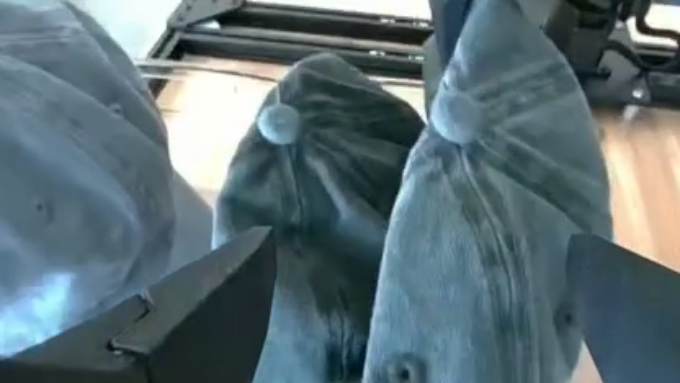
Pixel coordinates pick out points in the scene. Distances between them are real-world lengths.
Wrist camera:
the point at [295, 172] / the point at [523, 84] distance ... 8.7 centimeters.
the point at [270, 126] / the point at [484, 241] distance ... 9.6 centimeters.
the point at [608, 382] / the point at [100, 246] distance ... 20.5 centimeters.
